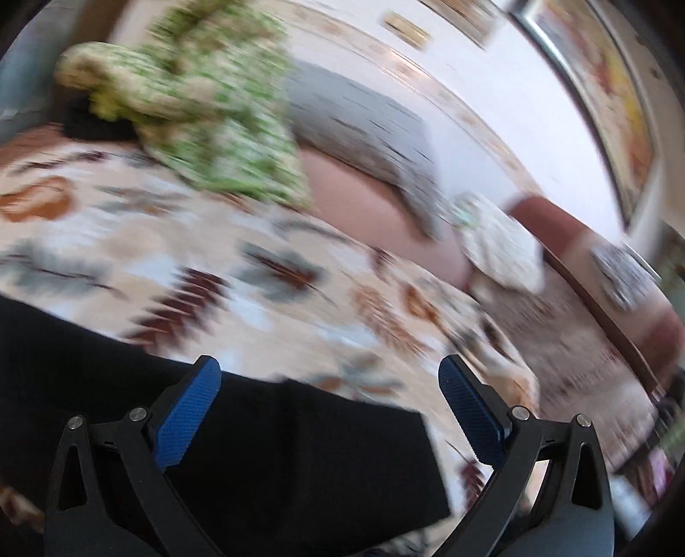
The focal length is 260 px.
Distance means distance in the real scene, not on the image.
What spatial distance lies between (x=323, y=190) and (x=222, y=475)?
0.61 meters

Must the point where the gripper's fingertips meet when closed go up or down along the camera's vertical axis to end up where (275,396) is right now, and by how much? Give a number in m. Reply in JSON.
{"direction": "down", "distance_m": 0.061}

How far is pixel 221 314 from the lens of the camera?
24.7cm

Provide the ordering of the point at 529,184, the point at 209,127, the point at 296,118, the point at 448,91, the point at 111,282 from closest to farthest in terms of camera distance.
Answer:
1. the point at 111,282
2. the point at 209,127
3. the point at 296,118
4. the point at 448,91
5. the point at 529,184

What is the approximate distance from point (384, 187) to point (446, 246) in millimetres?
272

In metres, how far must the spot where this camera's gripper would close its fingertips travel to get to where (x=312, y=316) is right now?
0.20

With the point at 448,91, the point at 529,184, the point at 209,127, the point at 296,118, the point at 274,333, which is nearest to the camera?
the point at 274,333

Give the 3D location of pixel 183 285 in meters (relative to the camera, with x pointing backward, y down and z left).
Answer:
(-0.235, 0.006, 0.146)

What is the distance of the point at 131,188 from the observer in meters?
0.29

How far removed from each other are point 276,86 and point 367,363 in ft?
1.92

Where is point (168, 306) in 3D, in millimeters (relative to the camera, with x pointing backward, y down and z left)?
(-206, 24, 145)

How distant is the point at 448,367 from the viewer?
0.10 metres

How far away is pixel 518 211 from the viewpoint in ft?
2.96

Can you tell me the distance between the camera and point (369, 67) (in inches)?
26.03

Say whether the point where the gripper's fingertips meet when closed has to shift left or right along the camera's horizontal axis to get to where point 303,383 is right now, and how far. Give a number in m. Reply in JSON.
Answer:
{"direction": "left", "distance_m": 0.023}

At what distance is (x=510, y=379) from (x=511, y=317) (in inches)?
13.83

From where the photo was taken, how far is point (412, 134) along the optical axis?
23.56 inches

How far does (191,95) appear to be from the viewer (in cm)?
30.2

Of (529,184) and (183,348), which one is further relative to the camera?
(529,184)

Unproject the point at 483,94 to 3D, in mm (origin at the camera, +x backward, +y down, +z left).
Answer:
(-696, -710, -595)

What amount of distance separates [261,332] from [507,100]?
119.6 centimetres

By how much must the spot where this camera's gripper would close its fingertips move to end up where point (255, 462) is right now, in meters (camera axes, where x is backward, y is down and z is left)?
(-0.018, 0.095, 0.051)

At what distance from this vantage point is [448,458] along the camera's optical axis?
9.53 inches

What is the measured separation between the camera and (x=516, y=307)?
0.68 m

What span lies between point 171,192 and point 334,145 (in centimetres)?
38.1

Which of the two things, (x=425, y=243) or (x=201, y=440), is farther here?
(x=425, y=243)
